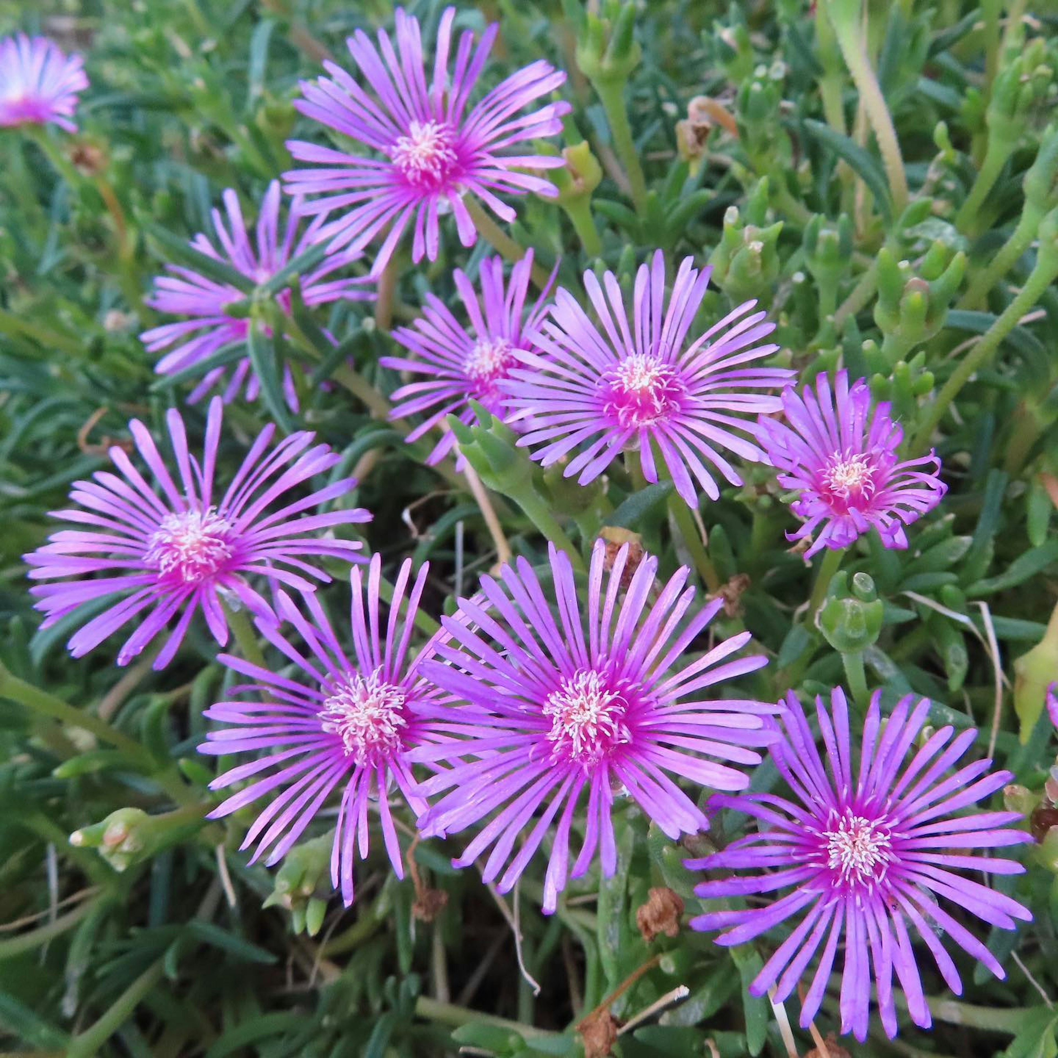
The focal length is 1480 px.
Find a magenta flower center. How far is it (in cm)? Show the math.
Position in the image: (365, 716)
Endpoints: (345, 676), (386, 756)
Size in pixels = sqrt((386 - 345)^2 + (756 - 676)^2) = 90 px
Physical size: about 1.2 cm
Depth = focal length * physical size / size in pixels = 1480 * 1.2 / 90 = 19.7 cm
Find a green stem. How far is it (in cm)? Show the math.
Position in the image: (469, 1017)
Endpoints: (415, 1006), (552, 1035)
Size in pixels = sqrt((552 - 415)^2 + (1035 - 1006)^2) = 140 px
Physical size: about 2.1 cm
Depth = focal length * physical size / size in pixels = 1480 * 2.1 / 140 = 22.2 cm
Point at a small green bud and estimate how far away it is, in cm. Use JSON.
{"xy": [851, 614], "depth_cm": 17.4}
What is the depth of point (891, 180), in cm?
22.6
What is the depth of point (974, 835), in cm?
16.8
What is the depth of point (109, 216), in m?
0.282
